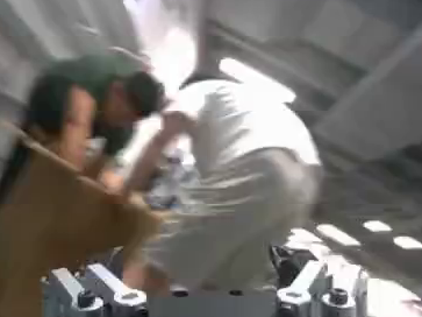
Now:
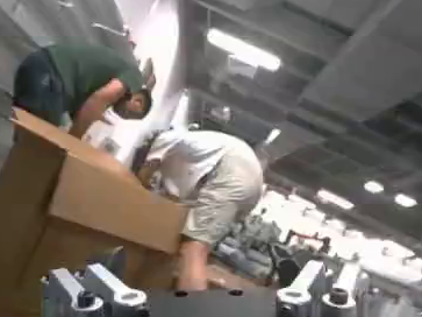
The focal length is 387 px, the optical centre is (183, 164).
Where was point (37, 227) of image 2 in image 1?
[46, 241]
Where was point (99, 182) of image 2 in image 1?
[107, 205]
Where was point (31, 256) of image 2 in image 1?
[37, 270]
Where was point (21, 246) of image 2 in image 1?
[28, 259]
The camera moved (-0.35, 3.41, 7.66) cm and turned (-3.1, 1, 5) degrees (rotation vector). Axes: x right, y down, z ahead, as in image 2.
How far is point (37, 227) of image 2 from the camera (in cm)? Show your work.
In image 1: (46, 241)
Lens distortion: small
Corrected for the turn = (46, 241) rotated by (3.1, -1, -5) degrees = (46, 232)
Disparity in x = 46 - 37 = 9 px, too small to triangulate
Depth: about 119.8 cm
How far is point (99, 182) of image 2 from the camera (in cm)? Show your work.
In image 1: (107, 205)
Lens distortion: small
Corrected for the turn = (107, 205) rotated by (3.1, -1, -5) degrees = (103, 191)
Disparity in y = 191 - 182 = 9 px, too small to triangulate
Depth: about 127.6 cm
